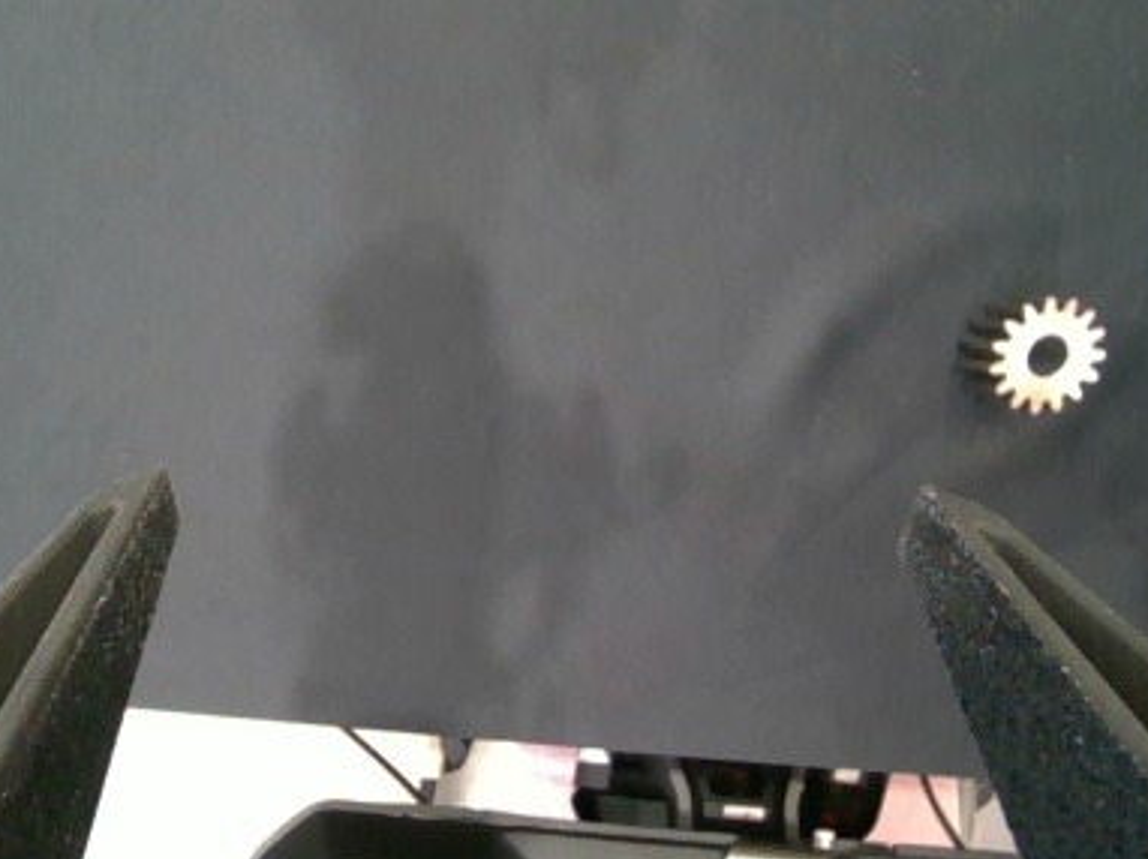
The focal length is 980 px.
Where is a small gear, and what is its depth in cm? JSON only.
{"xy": [1032, 346], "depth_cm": 34.8}
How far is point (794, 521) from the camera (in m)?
0.39
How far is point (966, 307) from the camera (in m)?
0.37
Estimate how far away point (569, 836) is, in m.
0.47
